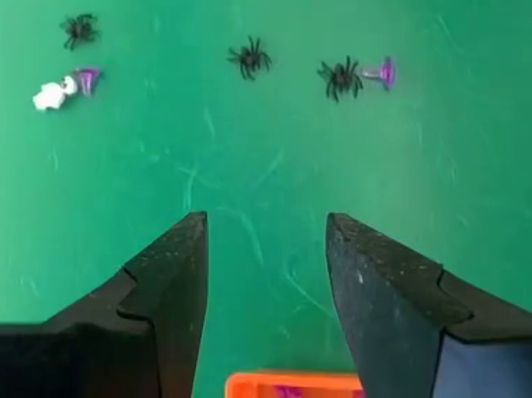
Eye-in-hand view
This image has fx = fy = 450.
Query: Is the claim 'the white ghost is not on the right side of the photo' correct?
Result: yes
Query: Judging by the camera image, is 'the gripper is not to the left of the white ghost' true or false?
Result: true
